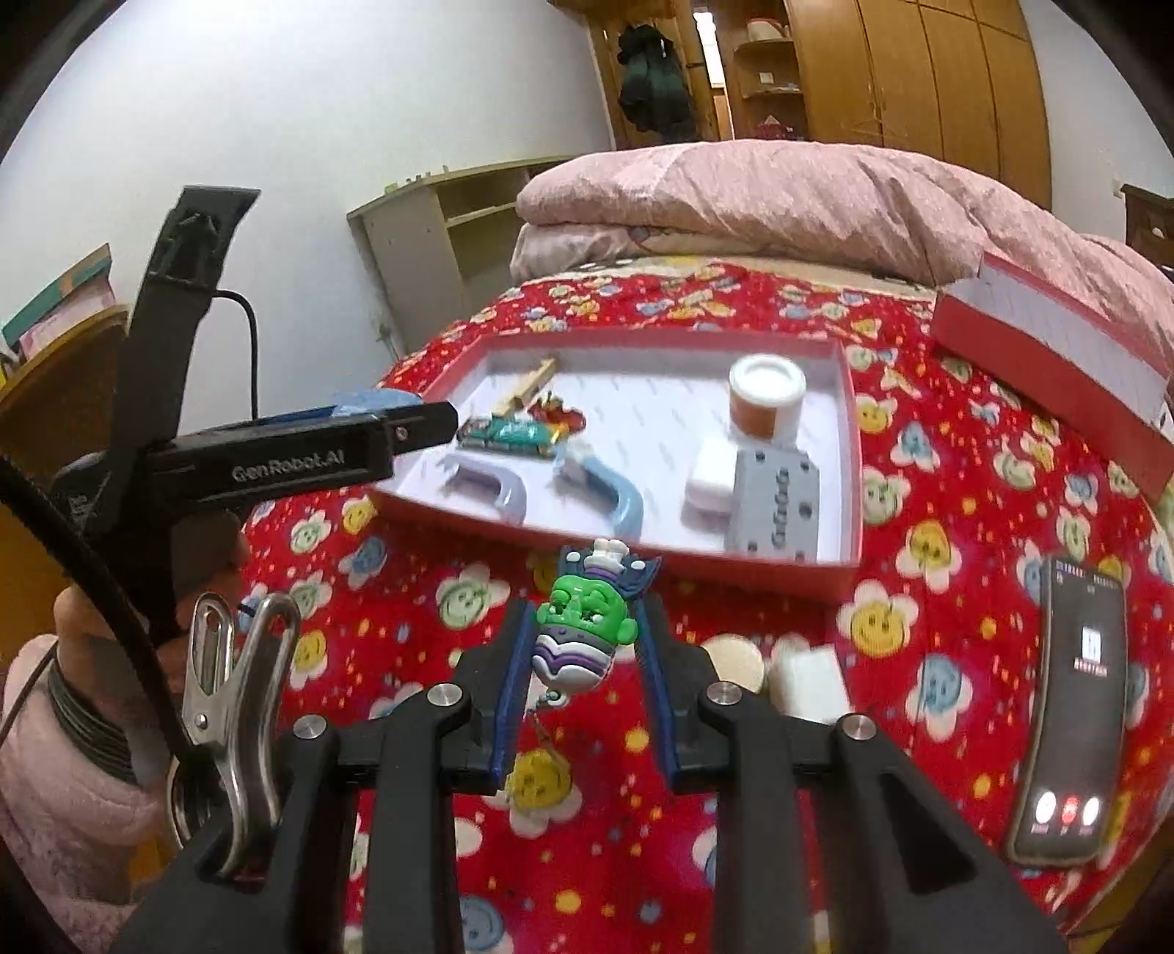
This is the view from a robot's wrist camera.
Would turning the camera to the right make the tray at 851,439 drift toward the edge of the frame?
No.
To keep the grey block at 773,505 in view, which half of the photo should you cover, the left or right?
Left.
Suppose the image is mirrored top-to-bottom; is the grey block at 773,505 then positioned lower in it than the round wooden disc?
Yes.
